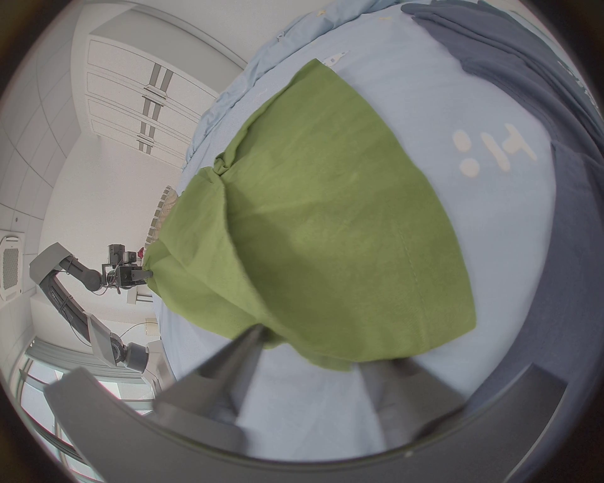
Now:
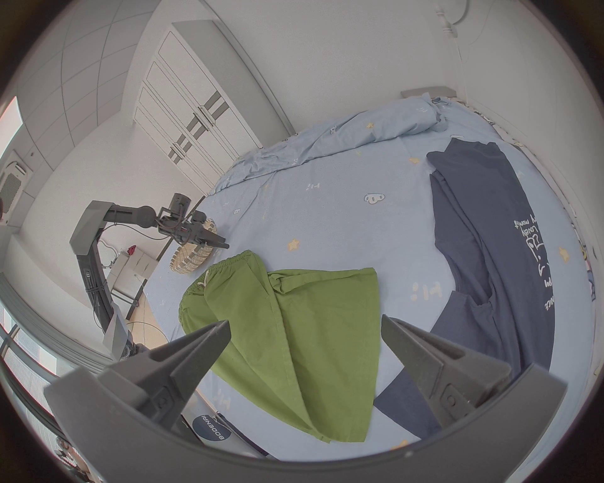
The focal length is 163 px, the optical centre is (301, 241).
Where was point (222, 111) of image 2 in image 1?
[168, 79]
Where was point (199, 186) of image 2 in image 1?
[176, 165]
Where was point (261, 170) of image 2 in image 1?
[217, 116]
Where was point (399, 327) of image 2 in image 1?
on the gripper
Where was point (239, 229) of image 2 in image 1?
hidden
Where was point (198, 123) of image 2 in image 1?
[151, 103]
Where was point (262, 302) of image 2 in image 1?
[189, 261]
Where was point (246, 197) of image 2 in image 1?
[204, 149]
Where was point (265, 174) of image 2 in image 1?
[221, 118]
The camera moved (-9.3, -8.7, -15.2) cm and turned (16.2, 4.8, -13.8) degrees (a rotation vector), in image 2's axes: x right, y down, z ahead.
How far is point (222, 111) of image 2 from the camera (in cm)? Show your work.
Match in image 1: (168, 79)
Lens distortion: too large to triangulate
Depth by eye ≈ 108.9 cm
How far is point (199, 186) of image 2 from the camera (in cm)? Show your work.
Match in image 1: (176, 165)
Lens distortion: too large to triangulate
Depth by eye ≈ 215.4 cm
